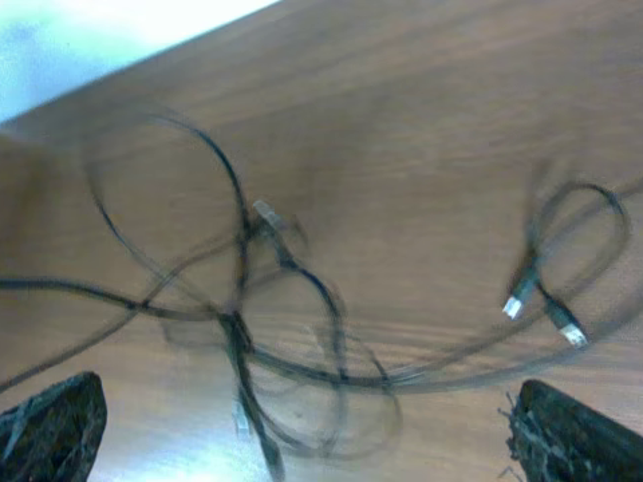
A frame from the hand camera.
<question>Tell me if the spot at [208, 63] is farther away than the spot at [441, 364]. Write 1 for yes and 0 for no.</question>
<answer>1</answer>
<question>What's the z-distance of the spot at [511, 391] from the camera? A rough figure will do.</question>
<answer>326 millimetres</answer>
<question>Between the spot at [432, 166] and the spot at [208, 63], how far is it? A rough figure will do.</question>
<answer>357 millimetres</answer>
<question>Find the depth of the spot at [500, 382]. A rough figure will do.</question>
<answer>330 millimetres</answer>
<question>Farther one, the spot at [27, 59] or the spot at [433, 414]?</question>
<answer>The spot at [27, 59]</answer>
<question>Does the spot at [432, 166] sit beyond the 850 millimetres mark from the camera? Write 1 for yes and 0 for no.</question>
<answer>0</answer>
